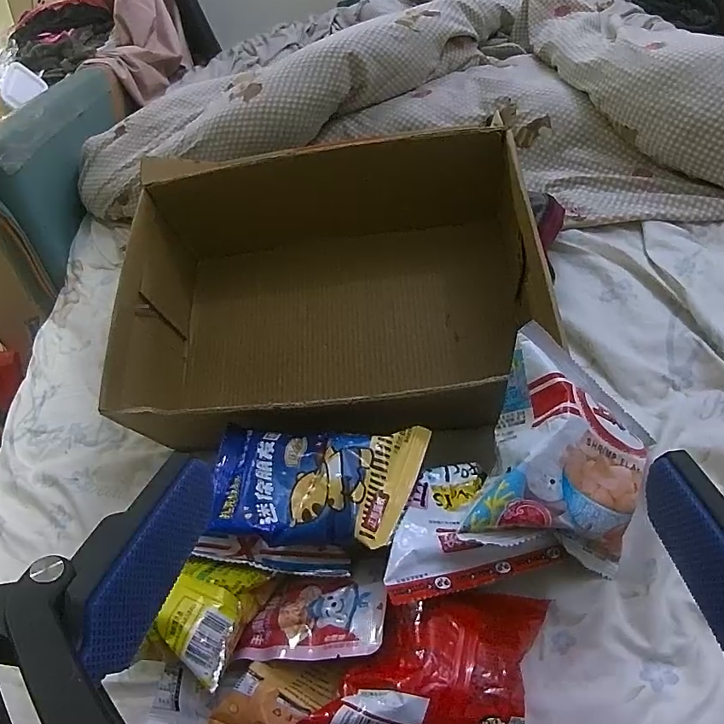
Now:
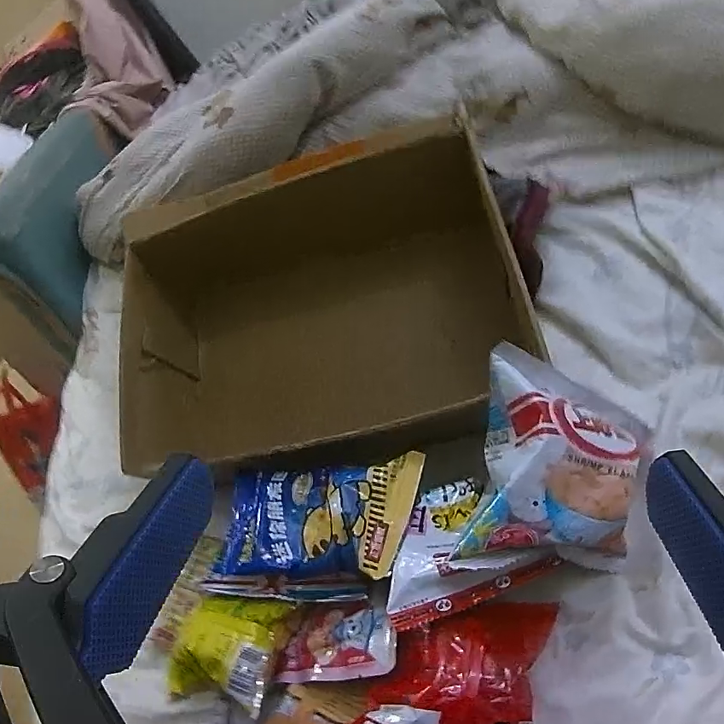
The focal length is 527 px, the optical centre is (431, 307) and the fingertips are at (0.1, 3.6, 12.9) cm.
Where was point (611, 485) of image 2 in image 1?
[623, 478]
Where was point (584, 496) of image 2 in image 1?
[597, 484]
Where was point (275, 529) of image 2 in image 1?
[261, 490]
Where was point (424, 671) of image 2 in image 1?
[413, 654]
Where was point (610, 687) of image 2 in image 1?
[597, 693]
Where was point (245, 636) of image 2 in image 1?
[211, 602]
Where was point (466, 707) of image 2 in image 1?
[456, 696]
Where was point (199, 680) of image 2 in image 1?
[151, 646]
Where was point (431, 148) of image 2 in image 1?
[468, 141]
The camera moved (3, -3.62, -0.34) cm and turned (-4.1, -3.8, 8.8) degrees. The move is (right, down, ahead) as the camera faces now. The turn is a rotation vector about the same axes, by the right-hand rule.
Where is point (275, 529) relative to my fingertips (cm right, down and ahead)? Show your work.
Same point in image 1: (261, 490)
Lens distortion: too large to triangulate
Depth ≈ 26.4 cm
Right of the camera ≈ -8.6 cm
Down from the camera ≈ 12.3 cm
From the fingertips = (right, down, depth) - fingertips = (-8.6, 12.3, 26.4) - (0.1, 3.6, 12.9) = (-8.7, 8.7, 13.5) cm
If I closed now, would that point be between the fingertips? no
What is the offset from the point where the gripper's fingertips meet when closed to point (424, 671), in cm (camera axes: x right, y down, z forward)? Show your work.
Same point in image 1: (413, 654)
Lens distortion: too large to triangulate
Depth ≈ 20.0 cm
Right of the camera ≈ -0.3 cm
Down from the camera ≈ 16.7 cm
From the fingertips = (right, down, depth) - fingertips = (-0.3, 16.7, 20.0) - (0.1, 3.6, 12.9) = (-0.4, 13.1, 7.1) cm
If I closed now, would that point be between the fingertips? no
